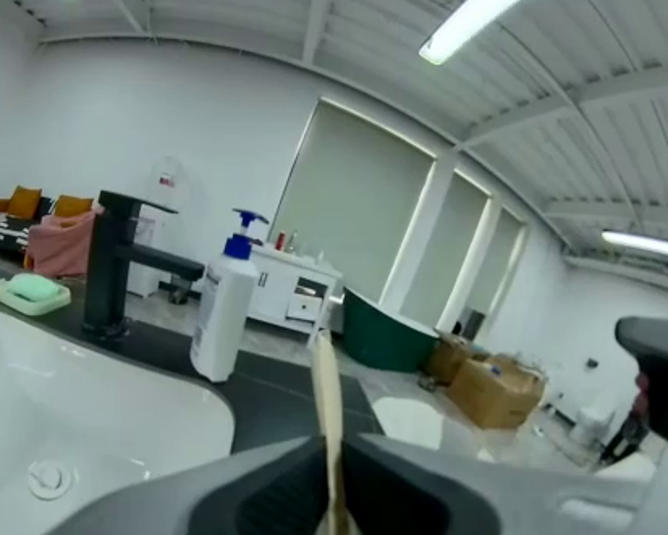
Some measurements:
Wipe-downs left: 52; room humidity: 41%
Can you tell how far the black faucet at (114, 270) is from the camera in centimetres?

23

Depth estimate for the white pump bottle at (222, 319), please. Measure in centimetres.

22

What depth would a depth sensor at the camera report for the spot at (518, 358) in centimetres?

202

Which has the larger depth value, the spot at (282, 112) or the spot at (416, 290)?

spot at (416, 290)

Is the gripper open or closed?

The gripper is closed, with its jaws around a thin, pale object.

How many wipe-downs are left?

There are 52 wipe-downs left.

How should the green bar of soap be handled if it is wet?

Grip it gently but securely, since wet soap is slippery.

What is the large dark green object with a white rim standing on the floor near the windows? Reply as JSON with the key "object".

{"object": "bathtub"}

